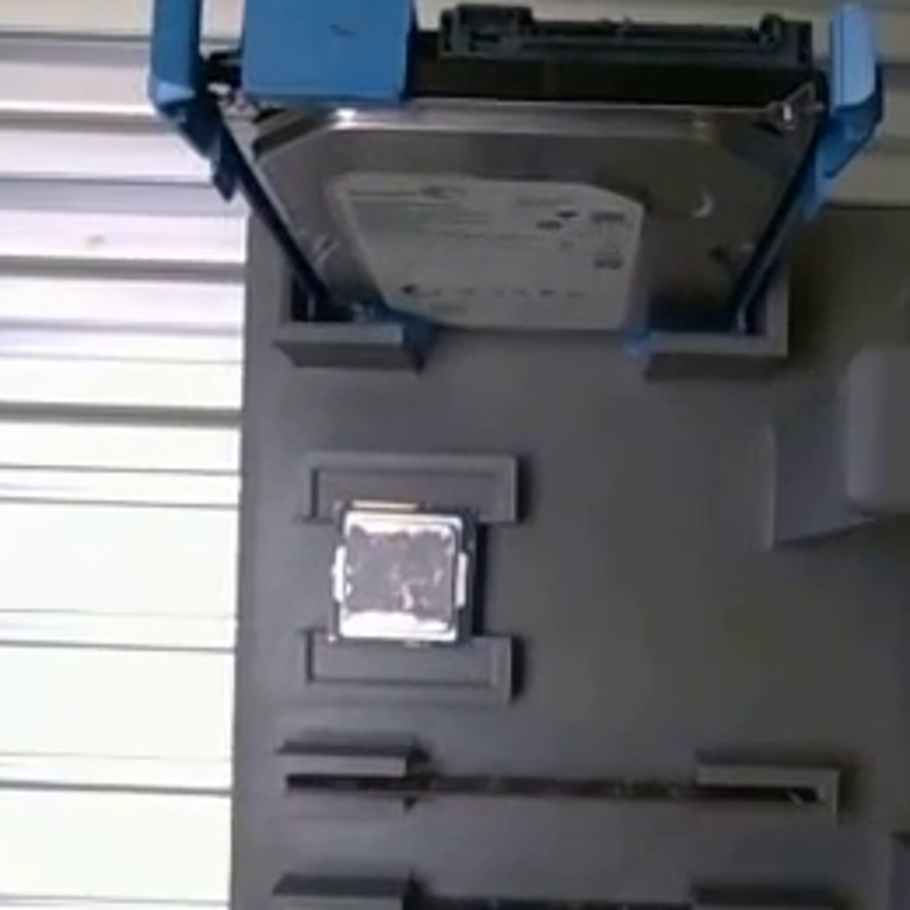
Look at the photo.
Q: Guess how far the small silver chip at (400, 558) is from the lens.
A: About 35.9 centimeters.
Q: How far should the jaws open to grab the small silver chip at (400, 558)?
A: About 3.5 centimeters.
